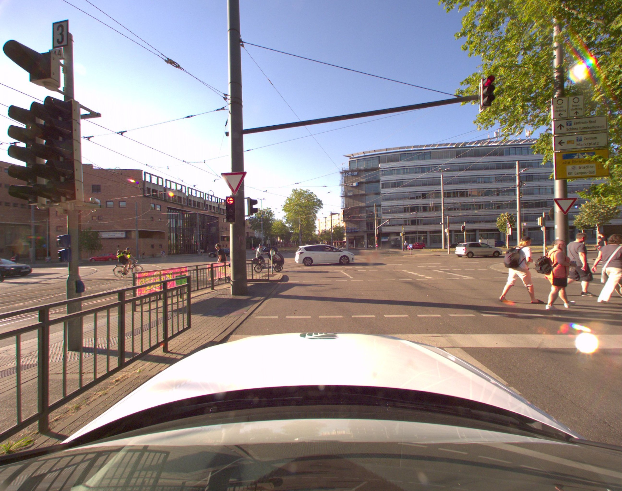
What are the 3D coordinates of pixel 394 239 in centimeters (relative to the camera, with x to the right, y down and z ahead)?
(2096, -123, 6150)

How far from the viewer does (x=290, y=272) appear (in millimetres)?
13815

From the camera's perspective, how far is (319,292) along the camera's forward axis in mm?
7759

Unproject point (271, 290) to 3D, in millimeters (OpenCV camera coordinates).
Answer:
(-1508, 1591, 8068)

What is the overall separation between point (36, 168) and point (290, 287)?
682 centimetres

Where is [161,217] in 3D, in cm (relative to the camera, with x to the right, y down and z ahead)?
(-3907, -681, 5917)

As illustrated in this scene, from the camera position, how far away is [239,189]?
24.7 feet

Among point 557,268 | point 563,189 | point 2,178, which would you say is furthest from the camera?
point 563,189

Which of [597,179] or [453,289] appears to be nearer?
[453,289]

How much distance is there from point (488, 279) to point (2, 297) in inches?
750

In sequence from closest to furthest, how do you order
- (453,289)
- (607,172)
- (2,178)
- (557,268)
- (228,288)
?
(557,268), (453,289), (228,288), (607,172), (2,178)

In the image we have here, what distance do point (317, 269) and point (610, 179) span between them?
1511cm

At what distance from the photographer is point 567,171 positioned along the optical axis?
33.0ft

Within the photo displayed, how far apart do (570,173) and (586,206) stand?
26342 millimetres

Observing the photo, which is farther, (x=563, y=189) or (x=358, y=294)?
(x=563, y=189)

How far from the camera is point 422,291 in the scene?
7.47m

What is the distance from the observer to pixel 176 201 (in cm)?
6444

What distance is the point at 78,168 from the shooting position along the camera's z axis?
10.4 ft

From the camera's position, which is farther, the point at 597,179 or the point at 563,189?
the point at 563,189

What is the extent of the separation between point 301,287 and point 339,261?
990 cm

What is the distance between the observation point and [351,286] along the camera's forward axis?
846cm

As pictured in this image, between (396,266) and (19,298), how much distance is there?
1807cm

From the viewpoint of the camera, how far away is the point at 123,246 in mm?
52674
